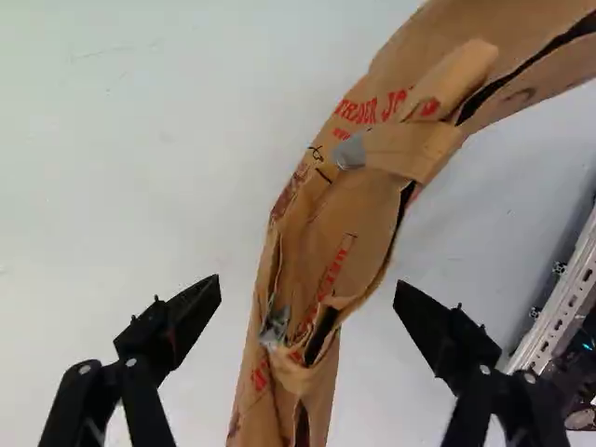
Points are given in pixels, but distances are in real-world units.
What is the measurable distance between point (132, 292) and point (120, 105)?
1.283 ft

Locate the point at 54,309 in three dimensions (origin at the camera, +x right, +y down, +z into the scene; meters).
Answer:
(-0.642, 0.194, 0.549)

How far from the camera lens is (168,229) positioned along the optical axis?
0.447 meters

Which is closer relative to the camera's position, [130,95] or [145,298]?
[130,95]

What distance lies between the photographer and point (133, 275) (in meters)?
0.493

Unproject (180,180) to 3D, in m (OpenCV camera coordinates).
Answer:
(-0.232, -0.099, 0.410)

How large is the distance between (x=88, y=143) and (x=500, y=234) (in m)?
0.770

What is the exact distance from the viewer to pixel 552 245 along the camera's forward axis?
39.7 centimetres

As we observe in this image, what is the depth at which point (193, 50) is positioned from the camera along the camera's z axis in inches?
13.29

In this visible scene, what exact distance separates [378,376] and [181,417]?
60.7 cm

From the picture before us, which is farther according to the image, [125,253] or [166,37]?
[125,253]

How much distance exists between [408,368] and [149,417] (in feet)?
1.948

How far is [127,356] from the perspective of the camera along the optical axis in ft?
0.326

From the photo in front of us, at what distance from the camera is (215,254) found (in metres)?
0.460

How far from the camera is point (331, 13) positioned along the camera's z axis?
310 mm

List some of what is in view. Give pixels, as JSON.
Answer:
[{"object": "folded brown paper handle", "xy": [419, 149]}]

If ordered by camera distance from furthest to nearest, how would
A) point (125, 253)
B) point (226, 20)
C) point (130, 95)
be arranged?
1. point (125, 253)
2. point (130, 95)
3. point (226, 20)

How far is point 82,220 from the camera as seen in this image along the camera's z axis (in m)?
0.454
